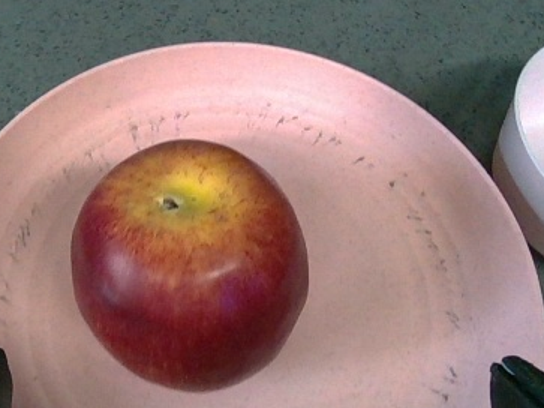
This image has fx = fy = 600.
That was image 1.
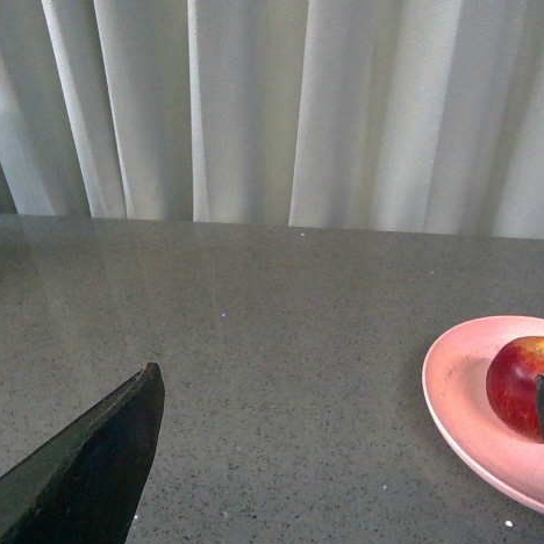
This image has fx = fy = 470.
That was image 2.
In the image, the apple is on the right.
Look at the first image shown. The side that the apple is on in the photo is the left.
